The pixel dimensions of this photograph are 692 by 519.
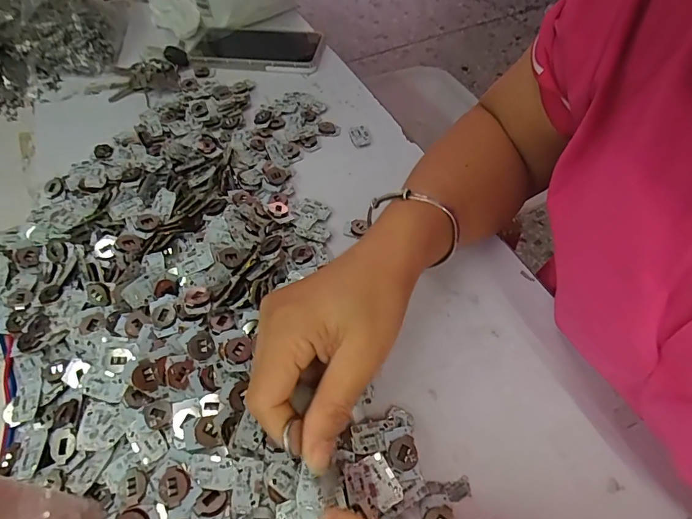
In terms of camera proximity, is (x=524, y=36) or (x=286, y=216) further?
(x=524, y=36)

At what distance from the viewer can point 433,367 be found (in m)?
0.312

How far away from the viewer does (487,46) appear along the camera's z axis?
6.020 feet

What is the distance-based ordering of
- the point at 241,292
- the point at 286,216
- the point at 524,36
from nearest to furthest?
1. the point at 241,292
2. the point at 286,216
3. the point at 524,36

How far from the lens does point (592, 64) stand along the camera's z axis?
246mm

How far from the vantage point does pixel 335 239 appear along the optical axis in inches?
14.79

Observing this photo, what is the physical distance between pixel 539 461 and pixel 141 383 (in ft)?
0.857

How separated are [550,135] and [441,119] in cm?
49.5

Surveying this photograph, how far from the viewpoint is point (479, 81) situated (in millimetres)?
1788

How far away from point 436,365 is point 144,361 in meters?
0.202

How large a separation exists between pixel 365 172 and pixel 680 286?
0.287 metres

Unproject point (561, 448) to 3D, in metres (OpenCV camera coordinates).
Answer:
(0.139, 0.122, 0.278)

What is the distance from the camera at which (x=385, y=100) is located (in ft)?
2.488

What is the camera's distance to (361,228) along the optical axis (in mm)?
381

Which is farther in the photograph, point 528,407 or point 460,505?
point 528,407

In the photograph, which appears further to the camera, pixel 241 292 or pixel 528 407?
pixel 241 292

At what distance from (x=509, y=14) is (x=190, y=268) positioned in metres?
2.227

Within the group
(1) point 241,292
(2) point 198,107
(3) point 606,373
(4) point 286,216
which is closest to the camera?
(3) point 606,373

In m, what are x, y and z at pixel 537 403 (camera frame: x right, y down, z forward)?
(0.131, 0.098, 0.295)

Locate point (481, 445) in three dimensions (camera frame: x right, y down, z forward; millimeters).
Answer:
(88, 121, 280)

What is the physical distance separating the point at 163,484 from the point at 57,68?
0.548 m

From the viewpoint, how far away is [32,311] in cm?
34.1

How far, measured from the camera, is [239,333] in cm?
30.7
